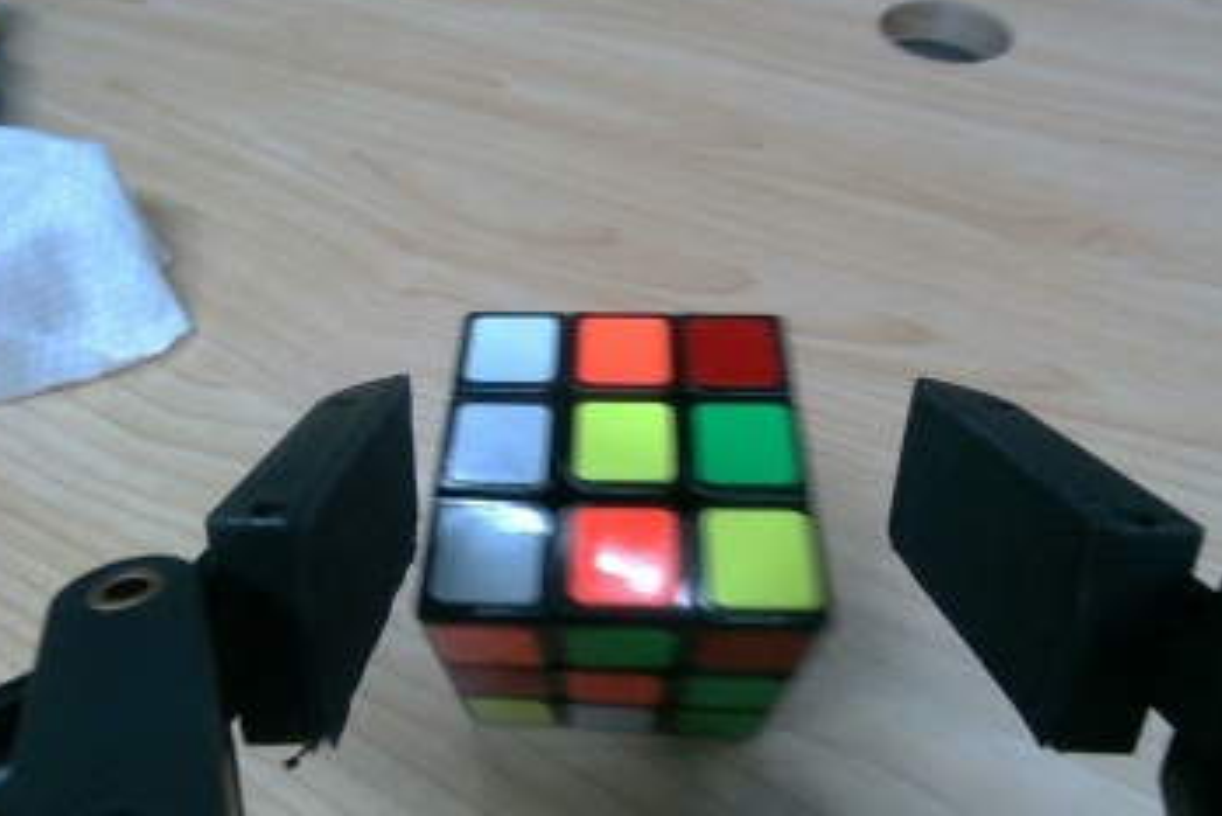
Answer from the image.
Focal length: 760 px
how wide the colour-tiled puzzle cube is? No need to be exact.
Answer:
My estimate is 4 centimeters.
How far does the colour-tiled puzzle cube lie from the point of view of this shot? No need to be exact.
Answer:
Somewhere near 9 centimeters.
